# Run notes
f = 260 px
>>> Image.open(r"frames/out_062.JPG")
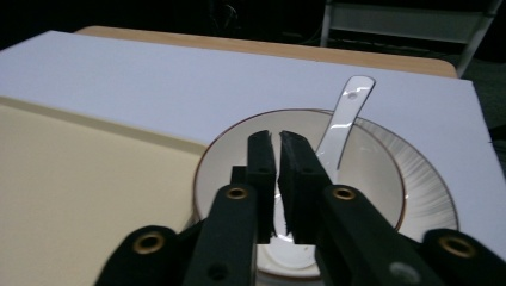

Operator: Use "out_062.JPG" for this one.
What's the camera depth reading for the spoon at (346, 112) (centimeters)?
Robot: 17.2
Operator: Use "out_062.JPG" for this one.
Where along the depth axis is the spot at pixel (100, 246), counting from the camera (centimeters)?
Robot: 19.6
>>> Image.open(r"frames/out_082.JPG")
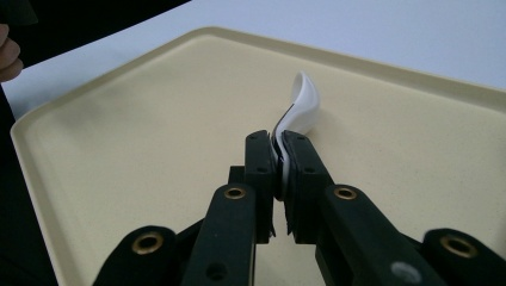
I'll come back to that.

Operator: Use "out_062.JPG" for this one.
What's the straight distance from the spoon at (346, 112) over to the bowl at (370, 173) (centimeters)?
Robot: 4.2
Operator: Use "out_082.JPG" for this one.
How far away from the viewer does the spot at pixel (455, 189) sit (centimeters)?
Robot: 13.9
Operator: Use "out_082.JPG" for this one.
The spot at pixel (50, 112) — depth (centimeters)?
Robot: 28.2
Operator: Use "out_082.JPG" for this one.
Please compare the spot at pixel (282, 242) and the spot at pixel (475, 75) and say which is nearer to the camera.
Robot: spot at pixel (282, 242)
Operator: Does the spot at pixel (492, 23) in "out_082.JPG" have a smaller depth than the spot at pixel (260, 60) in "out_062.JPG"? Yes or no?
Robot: yes
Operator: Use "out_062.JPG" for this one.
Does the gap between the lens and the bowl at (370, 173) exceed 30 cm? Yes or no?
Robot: no
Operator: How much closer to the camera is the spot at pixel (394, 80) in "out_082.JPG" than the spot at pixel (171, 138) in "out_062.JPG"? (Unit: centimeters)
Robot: 5.5
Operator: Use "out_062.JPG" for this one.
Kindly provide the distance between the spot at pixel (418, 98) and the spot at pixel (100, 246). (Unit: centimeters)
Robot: 36.1
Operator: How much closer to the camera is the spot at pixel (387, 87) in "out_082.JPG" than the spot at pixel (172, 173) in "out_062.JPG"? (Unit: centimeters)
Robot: 3.4
